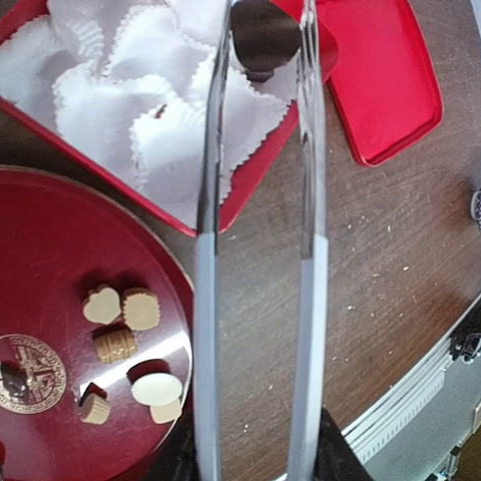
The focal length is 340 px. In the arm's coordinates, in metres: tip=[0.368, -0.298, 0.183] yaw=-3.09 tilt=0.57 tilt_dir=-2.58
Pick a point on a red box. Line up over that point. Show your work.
Red box: at (247, 177)
Where the gripper would land: (149, 297)
Error right in the image ~ 0.064 m
Error up in the image ~ 0.079 m
Image right, in the arm's axes = (cos(yaw), sin(yaw)) = (cos(-3.09), sin(-3.09)) = (-0.999, -0.052)
Image up, in the arm's axes = (-sin(yaw), cos(yaw)) = (0.052, -0.999)
Move = error right * image right + error up * image up = 0.064 * (-0.999, -0.052) + 0.079 * (0.052, -0.999) = (-0.060, -0.082) m
Target = tip + move = (0.368, -0.298) + (-0.060, -0.082) = (0.308, -0.380) m
Length of the move = sqrt((-0.060)**2 + (-0.082)**2) = 0.102 m
Already lined up (within 0.02 m)? 0.102 >= 0.02, so no
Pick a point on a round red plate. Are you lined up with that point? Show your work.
Round red plate: at (19, 241)
Where the gripper would land: (149, 297)
Error right in the image ~ -0.087 m
Error up in the image ~ 0.043 m
Image right, in the arm's axes = (cos(yaw), sin(yaw)) = (cos(-3.09), sin(-3.09)) = (-0.999, -0.052)
Image up, in the arm's axes = (-sin(yaw), cos(yaw)) = (0.052, -0.999)
Move = error right * image right + error up * image up = -0.087 * (-0.999, -0.052) + 0.043 * (0.052, -0.999) = (0.089, -0.038) m
Target = tip + move = (0.368, -0.298) + (0.089, -0.038) = (0.457, -0.336) m
Length of the move = sqrt(0.089**2 + (-0.038)**2) = 0.097 m
Lined up (within 0.02 m)? 0.097 >= 0.02, so no
